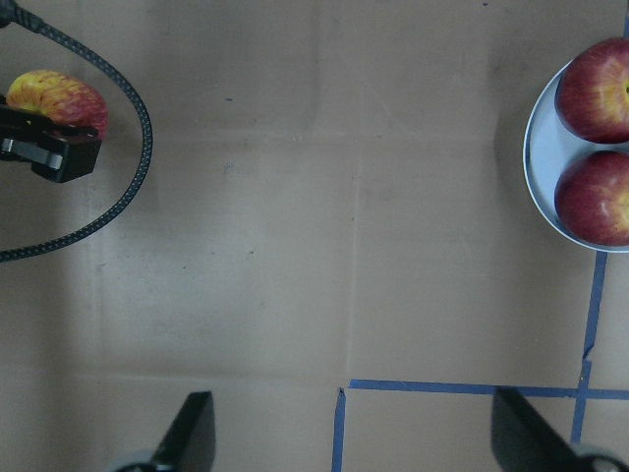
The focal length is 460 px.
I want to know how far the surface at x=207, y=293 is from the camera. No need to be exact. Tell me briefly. The depth is 0.44 meters.
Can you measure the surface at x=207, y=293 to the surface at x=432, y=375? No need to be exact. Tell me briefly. Around 0.23 meters.
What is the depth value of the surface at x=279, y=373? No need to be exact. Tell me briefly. Close to 0.45 meters.
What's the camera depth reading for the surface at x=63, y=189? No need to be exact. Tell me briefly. 0.43 meters or so.
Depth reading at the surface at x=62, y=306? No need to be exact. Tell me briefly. Approximately 0.44 meters.
